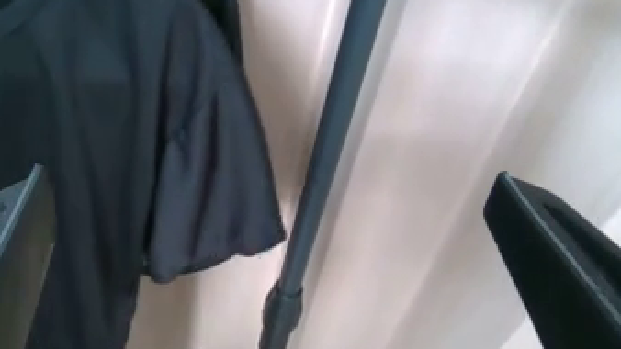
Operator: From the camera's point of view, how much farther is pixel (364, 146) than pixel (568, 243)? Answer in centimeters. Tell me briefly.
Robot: I'd say 54.5 cm.
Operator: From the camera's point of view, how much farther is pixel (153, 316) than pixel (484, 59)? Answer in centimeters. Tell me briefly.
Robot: I'd say 58.6 cm.
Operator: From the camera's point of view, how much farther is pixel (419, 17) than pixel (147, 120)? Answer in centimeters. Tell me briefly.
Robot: I'd say 10.4 cm.
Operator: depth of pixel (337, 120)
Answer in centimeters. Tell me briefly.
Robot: Pixel (337, 120) sits about 39.2 cm away.
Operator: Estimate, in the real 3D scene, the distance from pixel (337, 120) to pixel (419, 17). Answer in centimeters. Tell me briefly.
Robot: Roughly 22.1 cm in a straight line.
